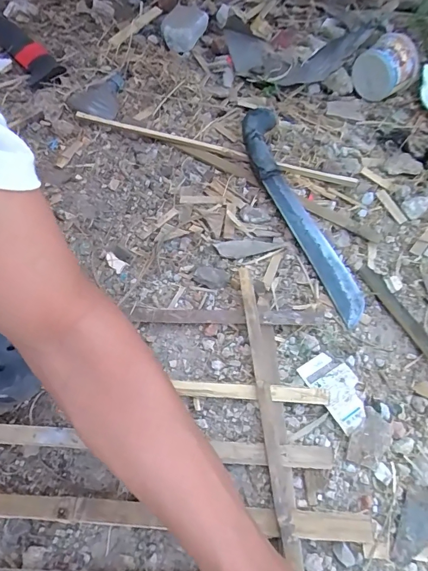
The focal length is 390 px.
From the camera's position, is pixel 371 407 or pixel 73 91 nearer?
pixel 371 407

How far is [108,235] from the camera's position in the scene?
0.576 meters

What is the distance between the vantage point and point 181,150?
2.174ft

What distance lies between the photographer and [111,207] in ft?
1.995

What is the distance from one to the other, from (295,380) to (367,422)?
0.087m

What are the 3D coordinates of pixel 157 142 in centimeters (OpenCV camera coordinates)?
(-9.7, -24.8, 67.2)

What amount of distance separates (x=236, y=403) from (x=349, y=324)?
0.184 metres

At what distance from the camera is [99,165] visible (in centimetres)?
64.9

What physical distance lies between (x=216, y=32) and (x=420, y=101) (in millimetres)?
455

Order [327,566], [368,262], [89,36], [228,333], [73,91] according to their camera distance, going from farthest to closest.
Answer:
1. [89,36]
2. [73,91]
3. [368,262]
4. [228,333]
5. [327,566]

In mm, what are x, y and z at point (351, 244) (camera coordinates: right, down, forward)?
(201, -60, 567)

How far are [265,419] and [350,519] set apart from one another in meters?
0.117

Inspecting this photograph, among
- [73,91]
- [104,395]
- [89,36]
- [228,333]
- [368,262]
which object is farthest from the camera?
[89,36]

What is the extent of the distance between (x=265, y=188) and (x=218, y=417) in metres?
0.350

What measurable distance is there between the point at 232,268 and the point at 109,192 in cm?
24.3

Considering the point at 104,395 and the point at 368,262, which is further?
the point at 368,262

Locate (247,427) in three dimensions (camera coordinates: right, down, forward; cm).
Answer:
(3.7, 15.6, 42.7)

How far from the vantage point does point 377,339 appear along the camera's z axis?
495 millimetres

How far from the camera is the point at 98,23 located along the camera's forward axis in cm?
87.0

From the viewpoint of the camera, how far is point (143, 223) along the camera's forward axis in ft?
1.928

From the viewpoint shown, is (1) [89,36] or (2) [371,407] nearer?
(2) [371,407]

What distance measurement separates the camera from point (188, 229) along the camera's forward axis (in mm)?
582

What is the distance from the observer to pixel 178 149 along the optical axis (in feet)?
2.179
